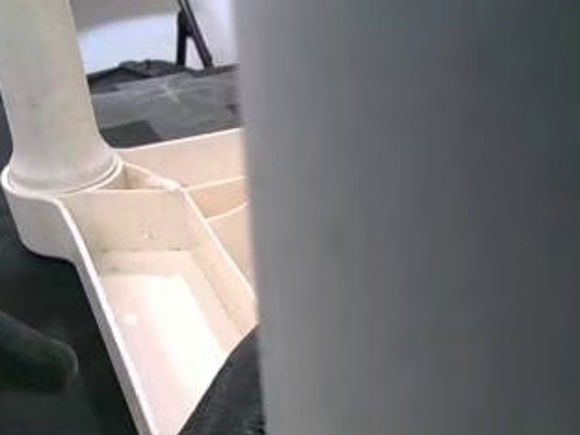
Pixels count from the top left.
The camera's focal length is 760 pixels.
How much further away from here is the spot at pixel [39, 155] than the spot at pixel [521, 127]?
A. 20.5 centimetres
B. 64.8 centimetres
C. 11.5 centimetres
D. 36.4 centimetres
D
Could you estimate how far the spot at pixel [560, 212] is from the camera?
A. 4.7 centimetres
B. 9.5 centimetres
A
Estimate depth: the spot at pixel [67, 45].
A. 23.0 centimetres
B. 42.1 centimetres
B
